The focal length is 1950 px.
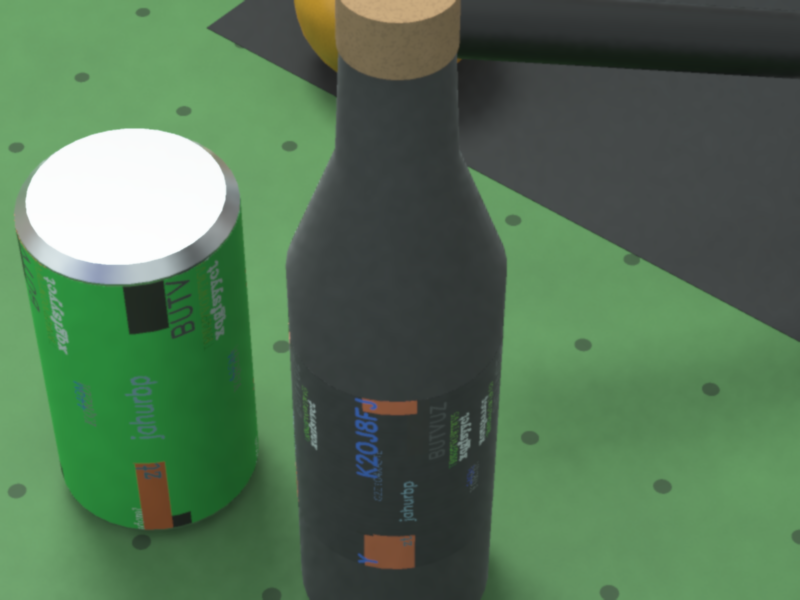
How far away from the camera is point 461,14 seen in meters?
0.598

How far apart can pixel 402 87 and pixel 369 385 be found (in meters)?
0.092

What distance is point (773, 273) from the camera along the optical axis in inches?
28.33

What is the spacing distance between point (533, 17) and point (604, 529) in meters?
0.168

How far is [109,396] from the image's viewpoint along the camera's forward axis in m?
0.585

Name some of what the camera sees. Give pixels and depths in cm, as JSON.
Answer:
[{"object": "can", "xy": [142, 325], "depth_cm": 56.2}]

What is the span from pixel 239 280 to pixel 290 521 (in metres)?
0.097

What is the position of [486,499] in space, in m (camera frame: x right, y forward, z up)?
(0.026, 0.581, -0.059)

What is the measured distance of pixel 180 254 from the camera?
553mm

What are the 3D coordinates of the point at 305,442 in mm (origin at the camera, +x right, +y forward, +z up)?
(-27, 558, -41)

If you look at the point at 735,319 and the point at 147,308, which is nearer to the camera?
the point at 147,308

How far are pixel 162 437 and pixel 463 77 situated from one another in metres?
0.259

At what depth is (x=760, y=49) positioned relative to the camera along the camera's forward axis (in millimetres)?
622

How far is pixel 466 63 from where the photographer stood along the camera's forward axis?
80.3 centimetres

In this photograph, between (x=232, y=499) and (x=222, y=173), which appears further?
(x=232, y=499)

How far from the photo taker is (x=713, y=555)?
2.069ft

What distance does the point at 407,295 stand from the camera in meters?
0.501

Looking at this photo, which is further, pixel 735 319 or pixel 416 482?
pixel 735 319
